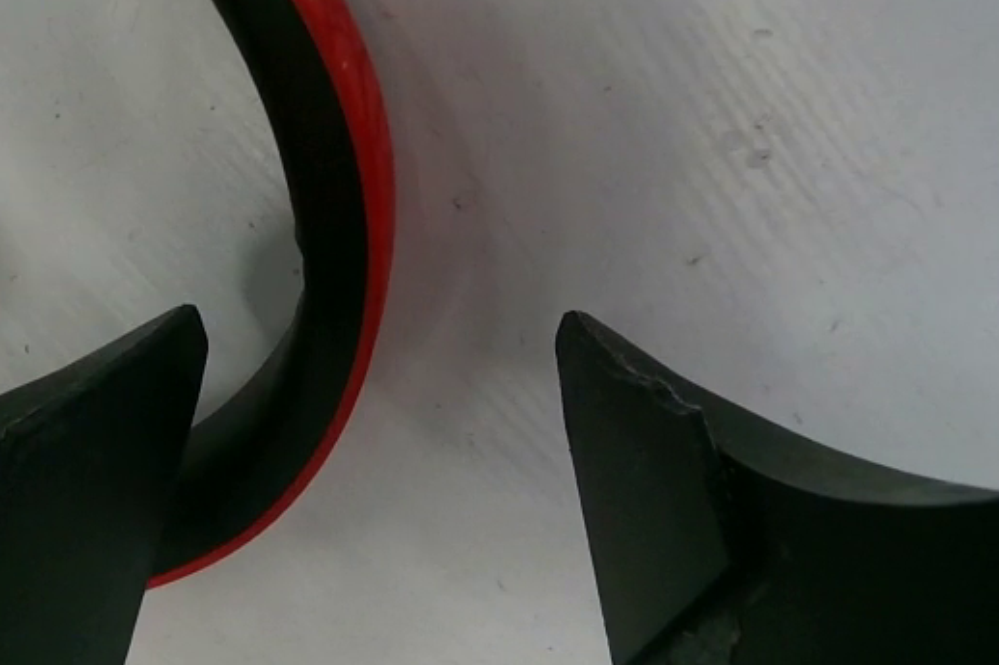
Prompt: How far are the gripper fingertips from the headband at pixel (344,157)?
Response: Around 44 mm to the headband at pixel (344,157).

